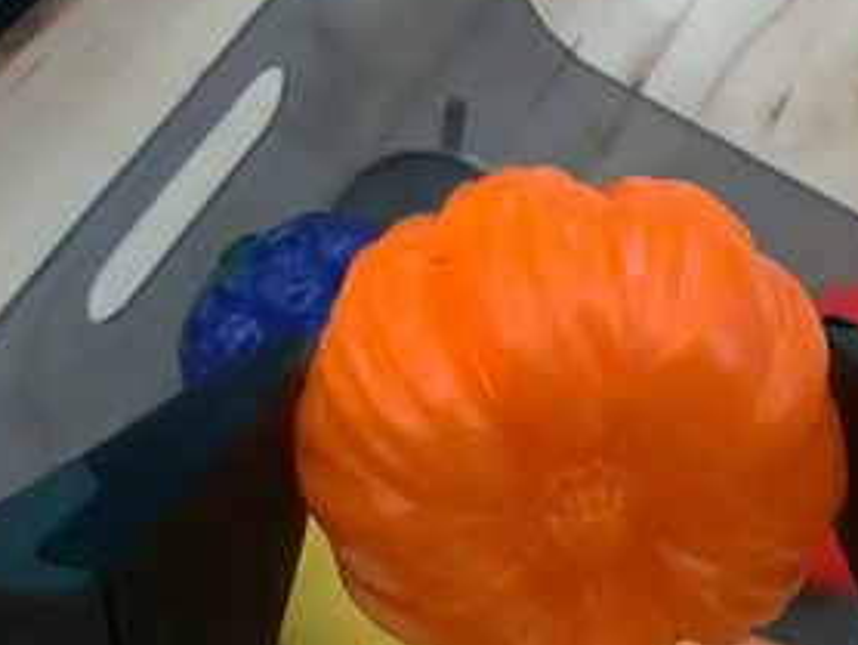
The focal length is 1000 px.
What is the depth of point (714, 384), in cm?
7.9
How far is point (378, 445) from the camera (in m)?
0.080
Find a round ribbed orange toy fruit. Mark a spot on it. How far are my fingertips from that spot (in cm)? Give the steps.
Where the fingertips would meet: at (556, 372), depth ≈ 11.0 cm
Round ribbed orange toy fruit: at (569, 427), depth ≈ 7.9 cm
Forward = object depth - fingertip depth = 7.9 - 11.0 = -3.1 cm
Right of the fingertips ≈ -0.2 cm
Down from the fingertips ≈ -0.1 cm
Distance = √(forward² + right² + down²) = √((-3.1)² + (-0.2)² + (-0.1)²) = 3.1 cm
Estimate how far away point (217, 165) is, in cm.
18.6
